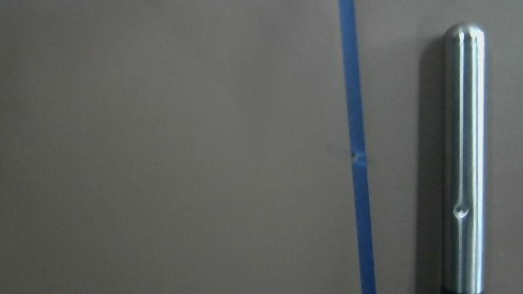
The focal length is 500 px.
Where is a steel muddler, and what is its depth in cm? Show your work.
Location: (462, 191)
Opposite edges: (445, 186), (486, 186)
Span in pixels = 486 − 445 = 41 px
Physical span ≈ 2.6 cm
Distance = focal length × physical span / span in pixels = 500 × 2.6 / 41 = 31.7 cm
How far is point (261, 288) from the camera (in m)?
0.336
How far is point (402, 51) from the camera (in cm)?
31.9
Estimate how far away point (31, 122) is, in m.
0.319
